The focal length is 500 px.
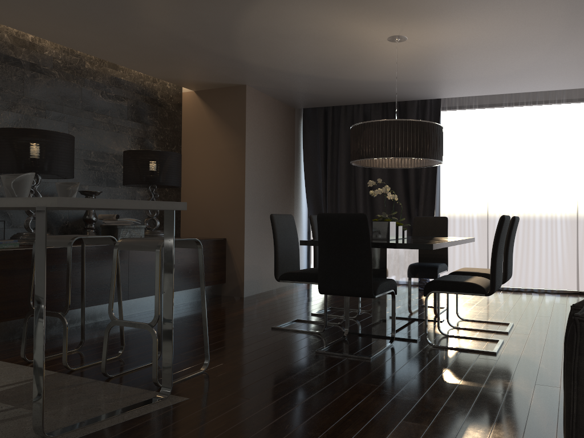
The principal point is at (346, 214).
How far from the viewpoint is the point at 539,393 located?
268 cm

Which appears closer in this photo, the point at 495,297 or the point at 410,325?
the point at 410,325

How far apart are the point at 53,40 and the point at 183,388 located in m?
3.52

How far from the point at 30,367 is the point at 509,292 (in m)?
5.32

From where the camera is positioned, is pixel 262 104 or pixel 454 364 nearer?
pixel 454 364

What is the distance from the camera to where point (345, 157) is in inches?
281

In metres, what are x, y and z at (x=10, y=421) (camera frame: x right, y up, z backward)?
(-1.51, -0.93, -2.25)

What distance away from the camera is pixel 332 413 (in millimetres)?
2377

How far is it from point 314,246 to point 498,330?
1.84 meters

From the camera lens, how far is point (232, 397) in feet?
8.45

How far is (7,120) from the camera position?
14.3ft

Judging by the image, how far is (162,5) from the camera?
3.73 meters

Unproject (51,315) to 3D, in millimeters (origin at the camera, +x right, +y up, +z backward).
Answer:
(-1789, -614, -3030)

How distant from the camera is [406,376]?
2950 mm

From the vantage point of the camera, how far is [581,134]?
635cm

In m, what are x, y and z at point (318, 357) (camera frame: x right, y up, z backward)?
(-0.19, -0.96, -3.34)

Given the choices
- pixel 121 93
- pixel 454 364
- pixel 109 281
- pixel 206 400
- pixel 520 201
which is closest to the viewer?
pixel 206 400

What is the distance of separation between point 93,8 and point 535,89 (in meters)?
4.73

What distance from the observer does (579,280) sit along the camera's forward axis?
6344 millimetres

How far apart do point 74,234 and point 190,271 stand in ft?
3.88

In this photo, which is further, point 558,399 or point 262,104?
point 262,104

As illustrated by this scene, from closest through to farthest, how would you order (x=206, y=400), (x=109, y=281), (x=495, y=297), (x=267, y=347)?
1. (x=206, y=400)
2. (x=267, y=347)
3. (x=109, y=281)
4. (x=495, y=297)

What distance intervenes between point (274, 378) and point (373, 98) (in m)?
4.44
